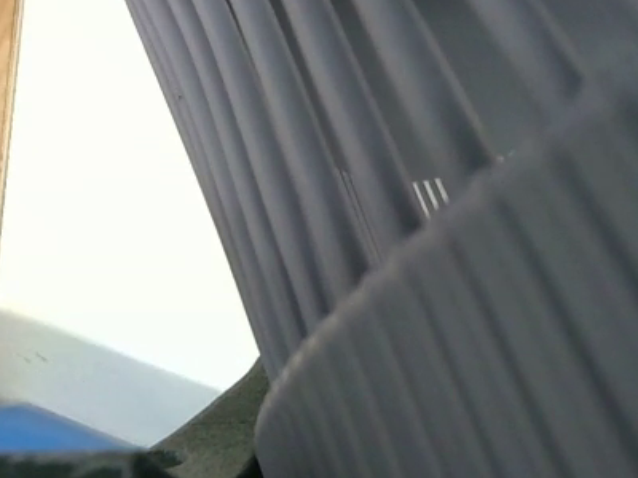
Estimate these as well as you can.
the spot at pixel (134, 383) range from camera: 40 centimeters
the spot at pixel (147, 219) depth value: 38 centimeters
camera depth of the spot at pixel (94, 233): 40 centimeters
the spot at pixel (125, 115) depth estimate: 38 centimeters
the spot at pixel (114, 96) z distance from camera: 38 centimeters
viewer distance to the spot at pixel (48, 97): 40 centimeters
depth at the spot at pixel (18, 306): 43 centimeters
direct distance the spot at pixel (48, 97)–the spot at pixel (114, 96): 5 centimeters
